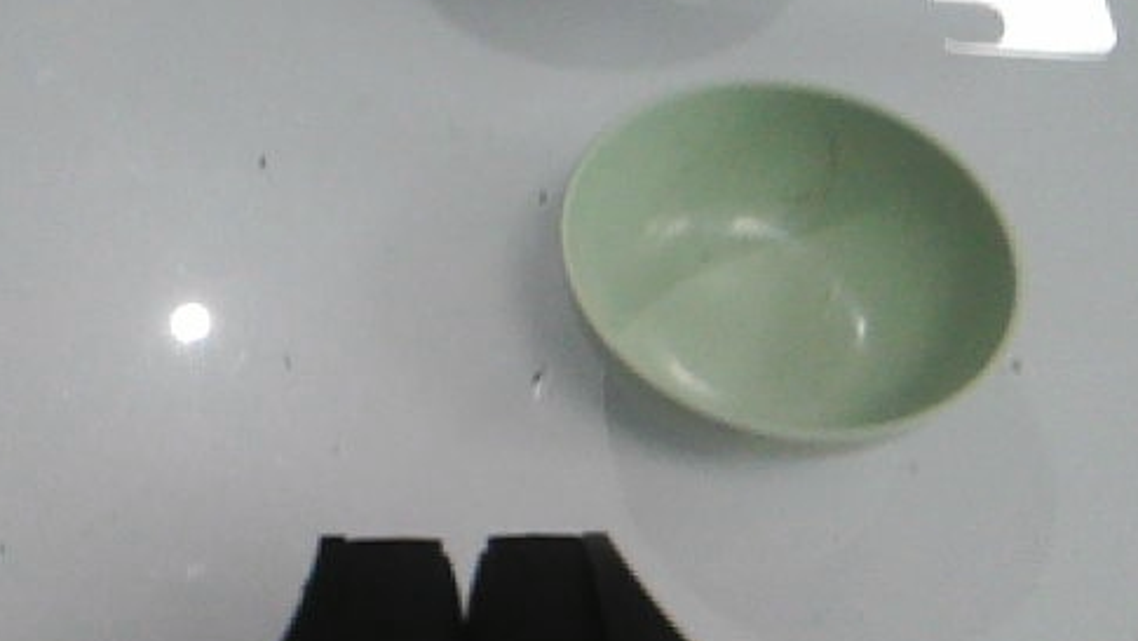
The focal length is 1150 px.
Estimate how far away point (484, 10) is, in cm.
48.4
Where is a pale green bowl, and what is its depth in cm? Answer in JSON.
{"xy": [782, 254], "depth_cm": 40.6}
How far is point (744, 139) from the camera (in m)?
0.397
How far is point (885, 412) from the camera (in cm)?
35.5
